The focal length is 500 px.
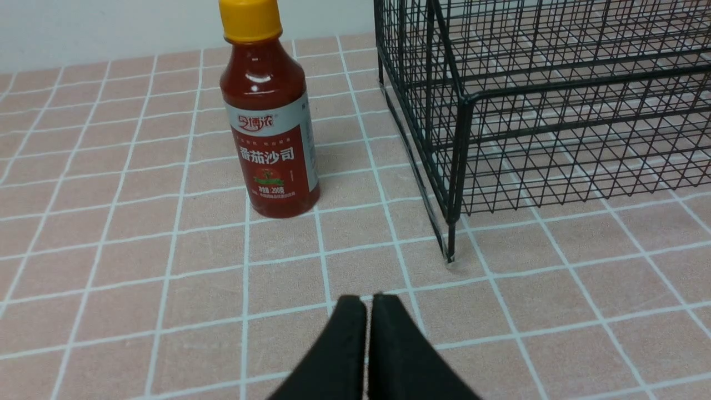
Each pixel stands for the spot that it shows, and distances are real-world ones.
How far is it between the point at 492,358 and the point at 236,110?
0.197m

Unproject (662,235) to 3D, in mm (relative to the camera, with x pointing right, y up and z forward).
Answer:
(196, -19, 324)

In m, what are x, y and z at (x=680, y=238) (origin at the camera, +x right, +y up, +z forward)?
(0.206, -0.021, 0.321)

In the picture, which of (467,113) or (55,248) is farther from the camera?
(55,248)

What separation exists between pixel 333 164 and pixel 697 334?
257 millimetres

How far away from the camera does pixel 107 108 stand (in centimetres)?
46.9

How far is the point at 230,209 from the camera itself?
14.13 inches

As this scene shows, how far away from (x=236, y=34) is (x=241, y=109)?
0.042 metres

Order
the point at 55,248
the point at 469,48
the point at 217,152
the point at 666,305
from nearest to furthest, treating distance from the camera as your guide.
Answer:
the point at 666,305, the point at 55,248, the point at 217,152, the point at 469,48

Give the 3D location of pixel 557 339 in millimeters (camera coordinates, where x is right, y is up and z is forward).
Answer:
(108, -71, 270)

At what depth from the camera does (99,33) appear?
0.520m

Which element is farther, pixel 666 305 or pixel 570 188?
pixel 570 188

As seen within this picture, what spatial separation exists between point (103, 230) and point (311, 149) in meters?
0.156

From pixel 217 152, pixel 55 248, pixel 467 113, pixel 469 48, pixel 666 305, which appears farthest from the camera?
pixel 469 48

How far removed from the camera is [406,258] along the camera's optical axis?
31.7cm

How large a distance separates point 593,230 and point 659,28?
33.7 cm

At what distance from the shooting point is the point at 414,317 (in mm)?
284

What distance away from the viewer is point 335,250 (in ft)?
1.067

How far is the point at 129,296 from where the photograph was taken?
303 mm

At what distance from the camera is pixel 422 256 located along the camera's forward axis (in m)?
0.318

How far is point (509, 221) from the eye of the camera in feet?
1.110

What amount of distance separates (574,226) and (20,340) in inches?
13.44

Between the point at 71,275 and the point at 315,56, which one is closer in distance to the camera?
the point at 71,275
